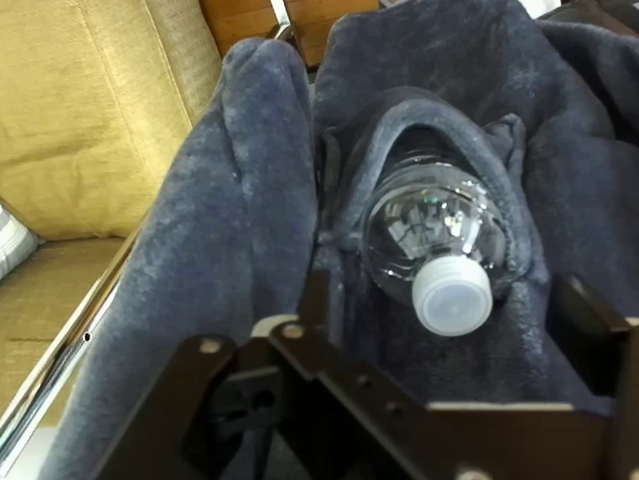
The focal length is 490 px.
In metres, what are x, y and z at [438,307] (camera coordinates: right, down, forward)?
(0.041, 0.023, 0.167)

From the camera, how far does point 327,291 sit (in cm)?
14.5

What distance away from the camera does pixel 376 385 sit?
92 mm

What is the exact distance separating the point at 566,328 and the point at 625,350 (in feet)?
0.126

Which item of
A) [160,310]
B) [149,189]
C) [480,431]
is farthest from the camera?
[149,189]

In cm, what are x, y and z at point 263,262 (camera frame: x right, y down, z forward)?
(-2.1, 0.8, 18.6)

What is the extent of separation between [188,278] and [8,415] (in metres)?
0.274

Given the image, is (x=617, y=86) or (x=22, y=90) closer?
(x=617, y=86)

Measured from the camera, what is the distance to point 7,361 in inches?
37.66

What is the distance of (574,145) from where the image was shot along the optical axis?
26.3 cm

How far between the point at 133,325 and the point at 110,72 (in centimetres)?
74.6

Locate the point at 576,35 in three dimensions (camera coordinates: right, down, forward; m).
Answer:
(0.180, -0.143, 0.335)

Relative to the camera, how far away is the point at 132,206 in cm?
96.7

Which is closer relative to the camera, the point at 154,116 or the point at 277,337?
the point at 277,337

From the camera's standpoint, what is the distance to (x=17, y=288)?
1.048m

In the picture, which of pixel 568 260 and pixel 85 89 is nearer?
pixel 568 260

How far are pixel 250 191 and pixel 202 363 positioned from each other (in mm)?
97

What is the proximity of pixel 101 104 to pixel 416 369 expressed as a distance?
0.786 meters

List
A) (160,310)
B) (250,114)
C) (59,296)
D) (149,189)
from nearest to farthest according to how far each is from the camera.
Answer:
1. (160,310)
2. (250,114)
3. (149,189)
4. (59,296)

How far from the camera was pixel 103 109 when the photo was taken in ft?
2.714

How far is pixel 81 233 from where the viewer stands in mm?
1083

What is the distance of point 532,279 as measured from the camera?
185 millimetres

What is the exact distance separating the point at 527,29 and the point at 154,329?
1.041 feet
